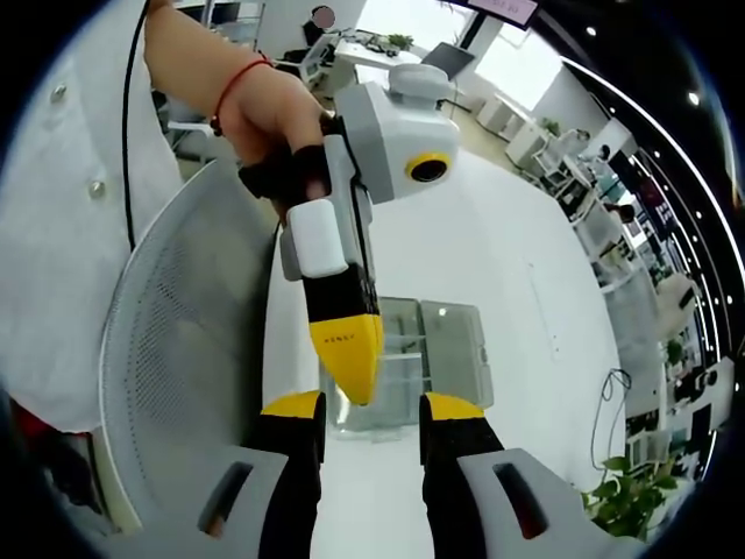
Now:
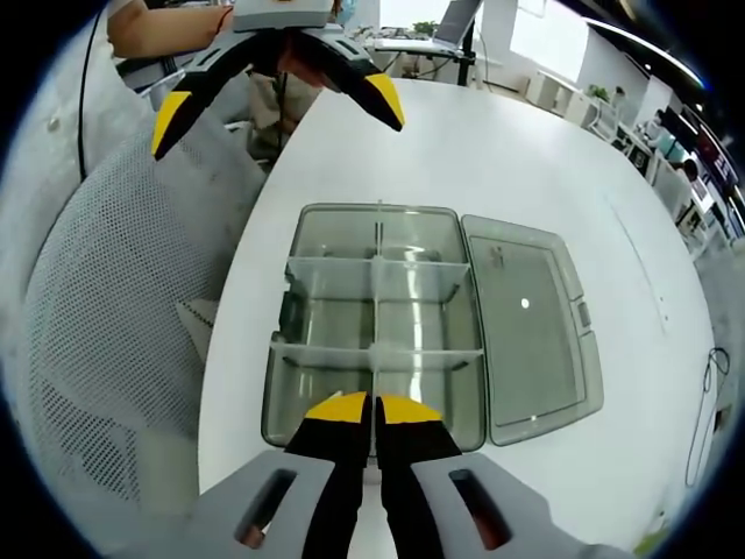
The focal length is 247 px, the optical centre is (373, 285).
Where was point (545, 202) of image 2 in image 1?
[472, 270]
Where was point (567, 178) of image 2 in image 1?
[494, 244]
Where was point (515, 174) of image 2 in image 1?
[454, 246]
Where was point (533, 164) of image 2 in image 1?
[470, 233]
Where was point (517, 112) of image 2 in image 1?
[467, 168]
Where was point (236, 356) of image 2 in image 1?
[285, 386]
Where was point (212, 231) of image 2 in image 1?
[240, 286]
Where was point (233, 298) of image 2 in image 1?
[272, 345]
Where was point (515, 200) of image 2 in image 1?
[451, 271]
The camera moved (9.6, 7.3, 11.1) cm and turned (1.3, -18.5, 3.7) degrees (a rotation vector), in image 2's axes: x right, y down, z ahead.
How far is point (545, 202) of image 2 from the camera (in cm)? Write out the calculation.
Match in image 1: (472, 270)
Lens distortion: too large to triangulate
Depth by eye: about 25.2 cm
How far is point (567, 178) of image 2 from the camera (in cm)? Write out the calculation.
Match in image 1: (494, 244)
Lens distortion: too large to triangulate
Depth by eye: about 29.0 cm
